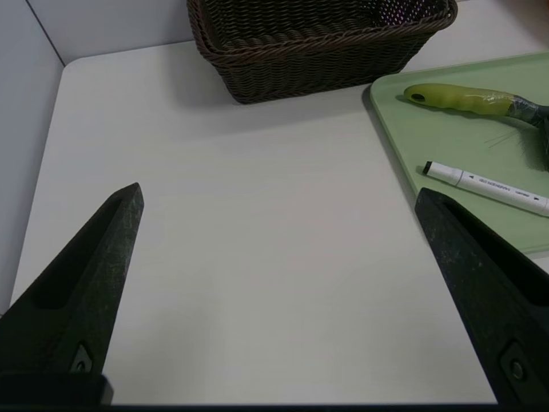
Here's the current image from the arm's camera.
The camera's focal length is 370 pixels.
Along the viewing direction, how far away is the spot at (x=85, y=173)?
about 0.435 metres
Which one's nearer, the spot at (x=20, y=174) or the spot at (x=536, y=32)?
the spot at (x=20, y=174)
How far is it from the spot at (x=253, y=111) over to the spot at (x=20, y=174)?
about 0.295 metres
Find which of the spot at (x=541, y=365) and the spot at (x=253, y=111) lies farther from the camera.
the spot at (x=253, y=111)
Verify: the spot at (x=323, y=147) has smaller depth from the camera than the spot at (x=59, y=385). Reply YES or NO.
NO
